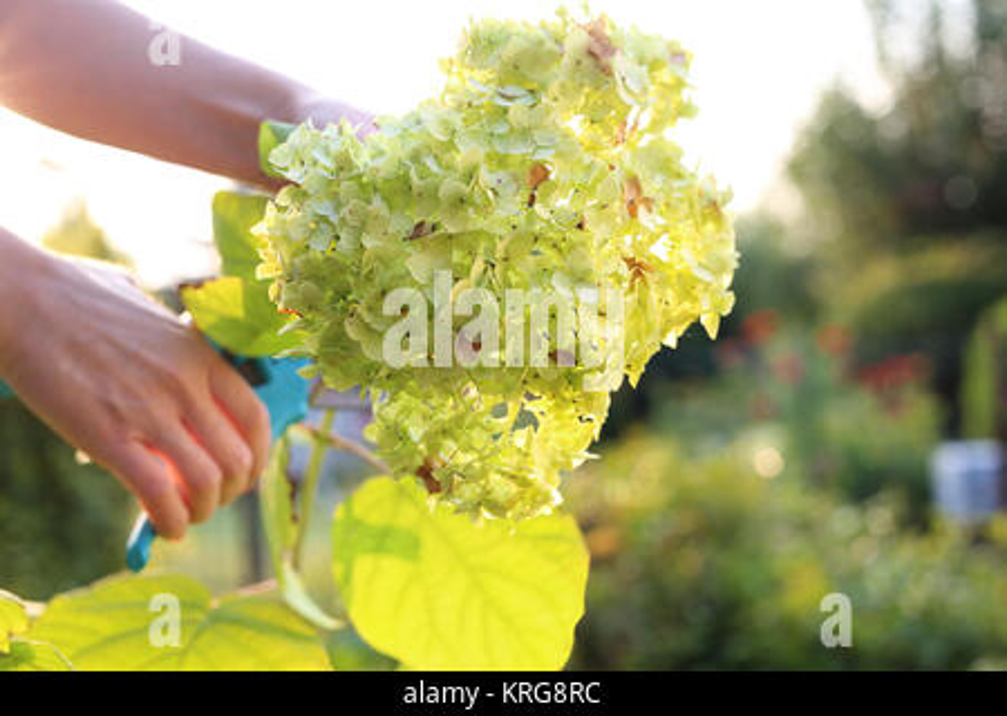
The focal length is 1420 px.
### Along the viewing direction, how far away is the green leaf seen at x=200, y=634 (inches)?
27.0 inches from the camera.

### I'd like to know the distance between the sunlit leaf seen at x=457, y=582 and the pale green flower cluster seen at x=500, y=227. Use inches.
About 8.6 inches apart.

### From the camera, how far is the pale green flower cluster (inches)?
It's roughly 20.3 inches from the lens.

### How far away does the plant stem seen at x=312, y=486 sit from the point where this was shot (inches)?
It's 27.7 inches away.

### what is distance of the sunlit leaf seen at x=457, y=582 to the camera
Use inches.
Maybe 26.3 inches.

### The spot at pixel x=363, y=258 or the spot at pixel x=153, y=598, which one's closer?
The nearer one is the spot at pixel x=363, y=258.

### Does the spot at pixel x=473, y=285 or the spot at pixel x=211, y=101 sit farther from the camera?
The spot at pixel x=211, y=101 is the more distant one.

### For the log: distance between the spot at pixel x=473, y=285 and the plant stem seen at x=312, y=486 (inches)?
Roughly 8.9 inches.

